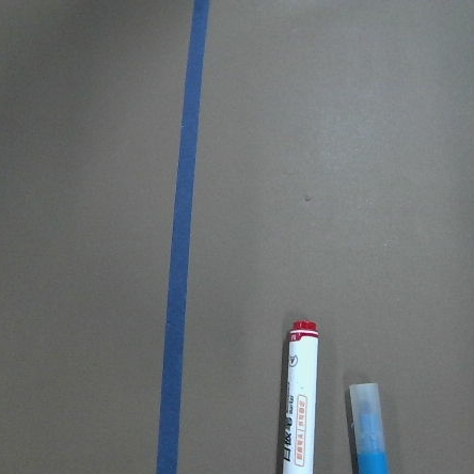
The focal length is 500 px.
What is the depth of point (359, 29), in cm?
35.5
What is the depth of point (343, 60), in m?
0.34
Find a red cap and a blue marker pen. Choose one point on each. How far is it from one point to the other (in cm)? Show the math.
Red cap: pixel (301, 325), depth ≈ 27.2 cm
Blue marker pen: pixel (373, 461), depth ≈ 25.4 cm
Offset across the image ≈ 7.7 cm
Depth offset = 27.2 − 25.4 = 1.8 cm
Straight-line distance = √(offset across the image² + depth offset²) = √(7.7² + 1.8²) = 7.9 cm
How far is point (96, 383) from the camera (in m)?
0.26
